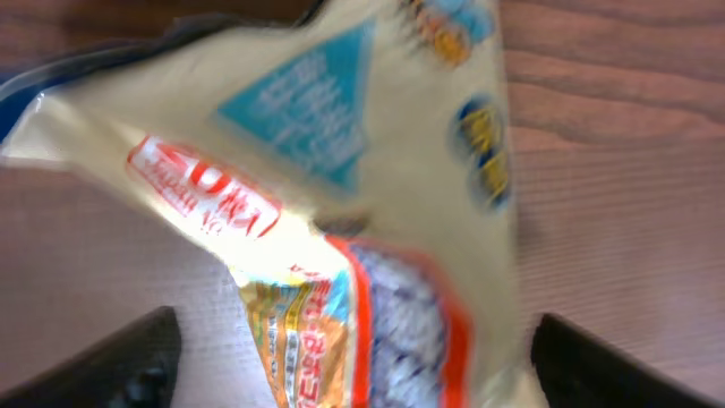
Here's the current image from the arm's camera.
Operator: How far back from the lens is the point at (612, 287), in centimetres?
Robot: About 20.8 cm from the camera.
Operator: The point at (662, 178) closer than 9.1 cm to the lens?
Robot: No.
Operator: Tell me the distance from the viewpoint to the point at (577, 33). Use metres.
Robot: Roughly 0.149 m from the viewpoint.
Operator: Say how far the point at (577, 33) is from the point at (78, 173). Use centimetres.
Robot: I'd say 19.6 cm.
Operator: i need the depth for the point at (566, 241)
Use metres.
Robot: 0.188 m, roughly.
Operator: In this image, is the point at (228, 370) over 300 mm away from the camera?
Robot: No.
